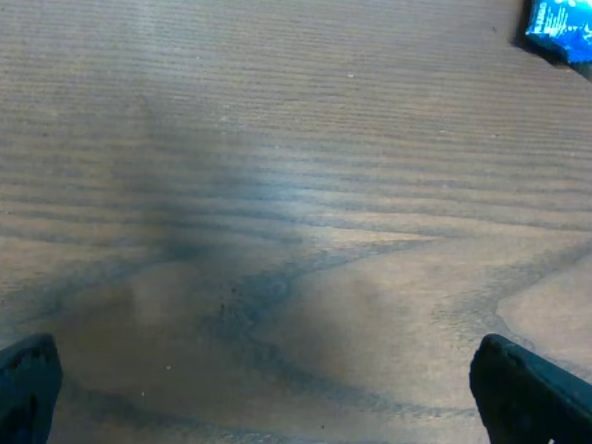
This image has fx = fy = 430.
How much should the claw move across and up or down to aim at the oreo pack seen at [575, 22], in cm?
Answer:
right by 19.1 centimetres, then up by 5.8 centimetres
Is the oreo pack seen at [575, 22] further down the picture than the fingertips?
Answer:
no
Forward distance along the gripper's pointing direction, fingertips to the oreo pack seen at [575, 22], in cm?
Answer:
21.4 centimetres
